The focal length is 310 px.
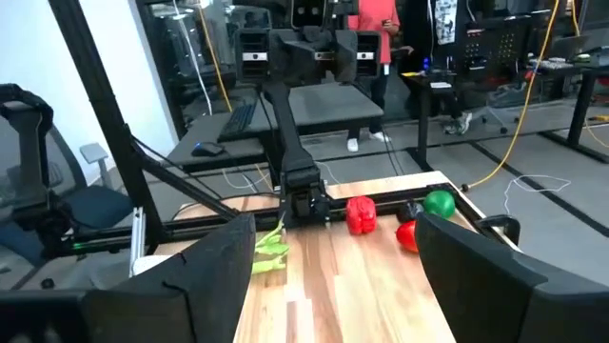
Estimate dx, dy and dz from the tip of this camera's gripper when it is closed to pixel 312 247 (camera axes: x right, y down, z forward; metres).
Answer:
(-0.006, 0.145, 0.556)

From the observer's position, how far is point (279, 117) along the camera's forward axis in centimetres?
69.4

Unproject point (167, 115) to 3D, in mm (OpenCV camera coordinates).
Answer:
(-1626, -633, 3500)

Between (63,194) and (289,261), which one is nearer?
(289,261)

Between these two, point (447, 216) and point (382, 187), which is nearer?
point (447, 216)

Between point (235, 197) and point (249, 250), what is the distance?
0.833 meters

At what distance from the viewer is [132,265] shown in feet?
2.105

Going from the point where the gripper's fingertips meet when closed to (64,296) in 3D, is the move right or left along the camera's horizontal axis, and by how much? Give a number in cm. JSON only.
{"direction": "left", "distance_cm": 3.8}

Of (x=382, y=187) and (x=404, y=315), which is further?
(x=382, y=187)

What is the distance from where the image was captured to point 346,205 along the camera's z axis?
2.325 ft

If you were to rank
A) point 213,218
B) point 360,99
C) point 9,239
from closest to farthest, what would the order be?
point 213,218, point 360,99, point 9,239

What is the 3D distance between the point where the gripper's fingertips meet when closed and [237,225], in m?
0.037

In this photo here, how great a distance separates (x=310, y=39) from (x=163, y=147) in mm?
3446

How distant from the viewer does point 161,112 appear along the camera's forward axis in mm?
3405

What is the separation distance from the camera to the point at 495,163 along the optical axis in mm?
2715

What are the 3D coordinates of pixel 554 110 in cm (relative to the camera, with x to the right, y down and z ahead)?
(294.8, -72.9, 369.0)

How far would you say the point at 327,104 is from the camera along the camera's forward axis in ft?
3.974

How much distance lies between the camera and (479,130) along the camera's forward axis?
3.415 meters

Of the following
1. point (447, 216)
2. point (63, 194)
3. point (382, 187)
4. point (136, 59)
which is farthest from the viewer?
point (136, 59)

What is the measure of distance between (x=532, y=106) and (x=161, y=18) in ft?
14.737

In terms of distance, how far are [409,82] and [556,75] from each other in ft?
3.414

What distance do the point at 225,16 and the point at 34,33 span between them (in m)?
1.719

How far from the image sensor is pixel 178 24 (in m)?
3.283

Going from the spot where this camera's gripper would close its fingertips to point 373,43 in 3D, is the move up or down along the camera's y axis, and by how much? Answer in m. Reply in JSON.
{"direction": "up", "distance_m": 0.175}

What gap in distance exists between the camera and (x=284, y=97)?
702mm

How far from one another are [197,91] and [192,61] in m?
0.333

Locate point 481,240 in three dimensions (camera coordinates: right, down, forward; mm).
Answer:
(45, 18, 81)
